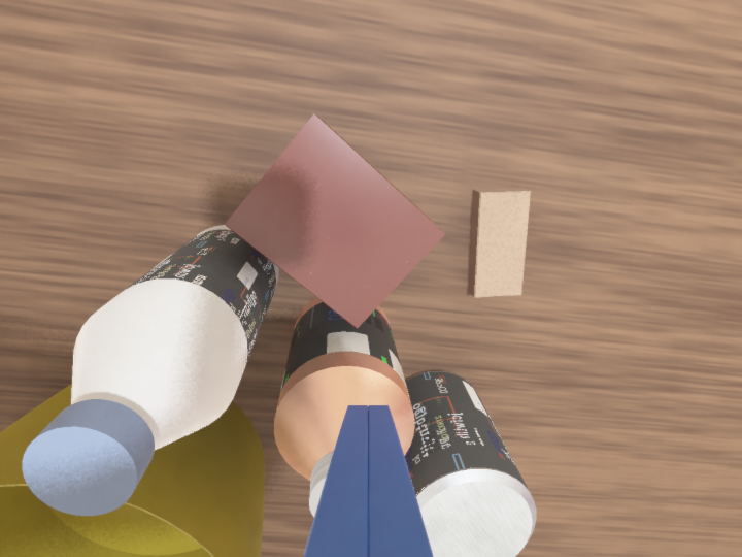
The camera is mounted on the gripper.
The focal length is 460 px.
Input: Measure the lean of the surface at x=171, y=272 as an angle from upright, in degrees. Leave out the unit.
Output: 0
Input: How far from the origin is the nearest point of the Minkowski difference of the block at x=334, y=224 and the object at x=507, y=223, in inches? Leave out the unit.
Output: 1.4
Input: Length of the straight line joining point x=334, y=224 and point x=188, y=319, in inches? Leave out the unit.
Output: 3.2
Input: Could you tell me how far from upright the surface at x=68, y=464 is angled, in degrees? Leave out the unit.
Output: 90
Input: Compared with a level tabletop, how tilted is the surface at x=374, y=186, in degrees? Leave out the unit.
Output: 0
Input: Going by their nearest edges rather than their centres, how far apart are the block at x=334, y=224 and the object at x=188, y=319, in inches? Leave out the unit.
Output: 0.7
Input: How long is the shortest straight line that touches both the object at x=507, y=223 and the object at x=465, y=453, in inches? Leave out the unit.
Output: 2.5
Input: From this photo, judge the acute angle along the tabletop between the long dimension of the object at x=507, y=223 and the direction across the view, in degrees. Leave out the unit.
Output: 89
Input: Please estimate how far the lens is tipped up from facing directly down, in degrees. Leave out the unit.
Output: 18
